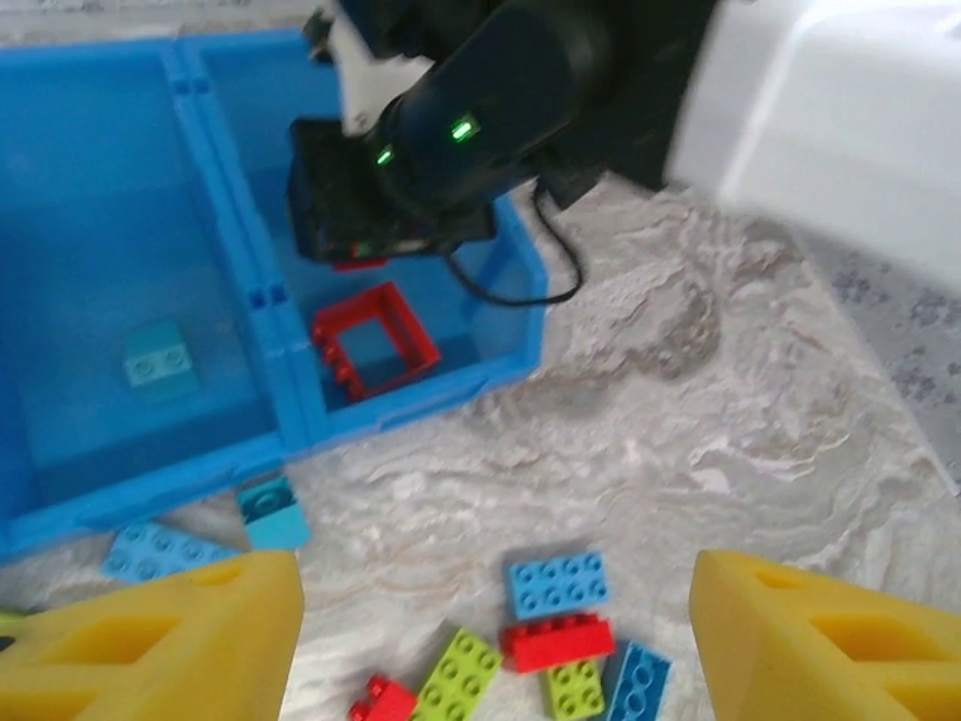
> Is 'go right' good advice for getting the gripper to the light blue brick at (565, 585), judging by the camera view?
Yes.
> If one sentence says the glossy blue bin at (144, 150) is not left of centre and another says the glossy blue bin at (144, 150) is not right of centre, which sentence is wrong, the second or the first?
The first.
